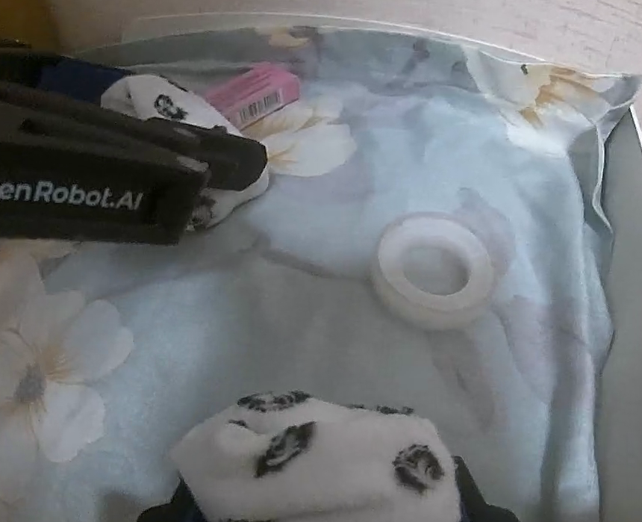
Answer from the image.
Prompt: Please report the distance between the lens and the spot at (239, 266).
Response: 161 mm

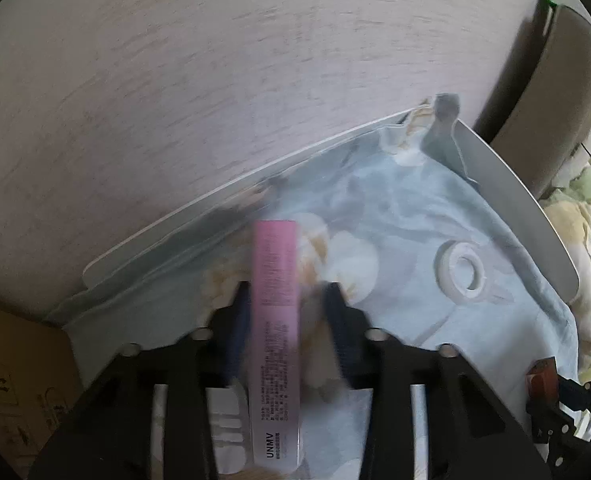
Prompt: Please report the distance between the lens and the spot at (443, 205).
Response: 122 mm

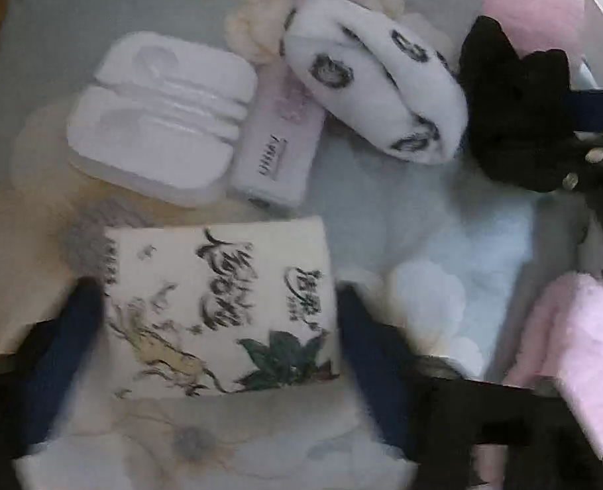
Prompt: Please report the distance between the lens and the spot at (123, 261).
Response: 104 mm

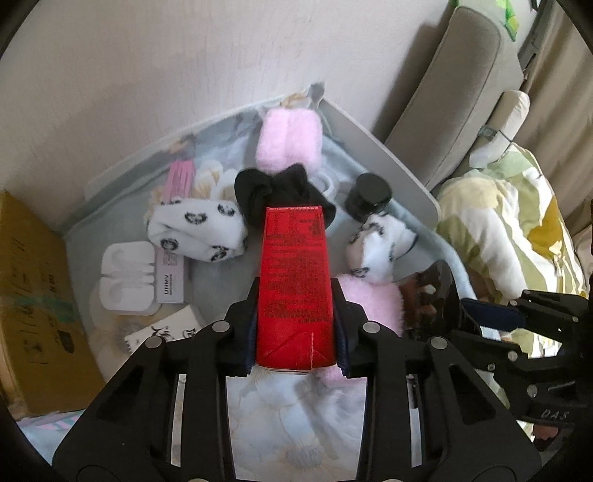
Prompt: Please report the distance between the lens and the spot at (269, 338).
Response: 86 mm

